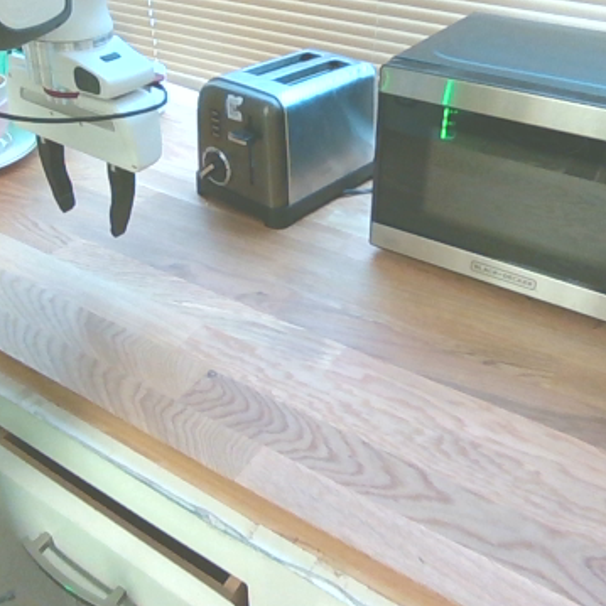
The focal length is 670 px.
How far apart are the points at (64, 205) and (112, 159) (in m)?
0.14
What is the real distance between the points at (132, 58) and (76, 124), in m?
0.09
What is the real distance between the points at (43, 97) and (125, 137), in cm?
12.6
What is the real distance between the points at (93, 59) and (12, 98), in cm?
15.3
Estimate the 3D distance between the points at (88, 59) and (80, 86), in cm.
2.6
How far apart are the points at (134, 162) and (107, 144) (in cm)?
3.8
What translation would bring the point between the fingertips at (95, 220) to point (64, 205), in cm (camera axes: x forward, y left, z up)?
0.8, 3.8, 1.7
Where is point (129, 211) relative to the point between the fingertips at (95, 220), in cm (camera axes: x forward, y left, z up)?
-3.2, -4.7, 1.0
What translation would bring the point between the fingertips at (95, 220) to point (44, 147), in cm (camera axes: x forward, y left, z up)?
-2.5, 4.8, 8.0
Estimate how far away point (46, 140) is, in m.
0.74
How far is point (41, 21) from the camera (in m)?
0.56
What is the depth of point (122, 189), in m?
0.71
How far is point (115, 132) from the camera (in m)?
0.66
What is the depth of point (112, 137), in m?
0.66
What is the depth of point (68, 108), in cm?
68.4
